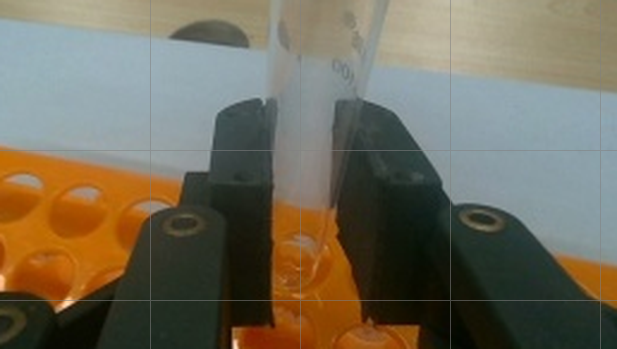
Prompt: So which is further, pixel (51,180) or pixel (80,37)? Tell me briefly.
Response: That would be pixel (80,37).

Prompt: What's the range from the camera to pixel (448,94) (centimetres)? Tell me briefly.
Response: Estimated at 24.4 centimeters.

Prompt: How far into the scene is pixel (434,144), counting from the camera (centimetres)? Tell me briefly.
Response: Estimated at 22.7 centimeters.

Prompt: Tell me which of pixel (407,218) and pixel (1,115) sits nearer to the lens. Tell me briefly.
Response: Pixel (407,218) is nearer the lens.

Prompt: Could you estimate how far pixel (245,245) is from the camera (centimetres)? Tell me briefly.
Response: I'd estimate 8.0 centimeters.

